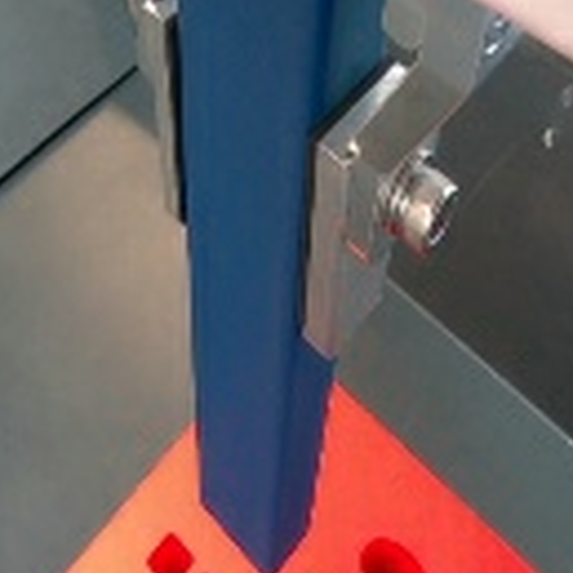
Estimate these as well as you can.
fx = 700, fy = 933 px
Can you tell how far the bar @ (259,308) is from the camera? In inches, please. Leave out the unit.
5.7
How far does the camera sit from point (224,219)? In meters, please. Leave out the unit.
0.141
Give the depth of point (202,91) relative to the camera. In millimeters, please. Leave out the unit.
128
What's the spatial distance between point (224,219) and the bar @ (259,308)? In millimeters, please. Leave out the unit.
16
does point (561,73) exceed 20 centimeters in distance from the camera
yes
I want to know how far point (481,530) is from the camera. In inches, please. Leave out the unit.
13.6
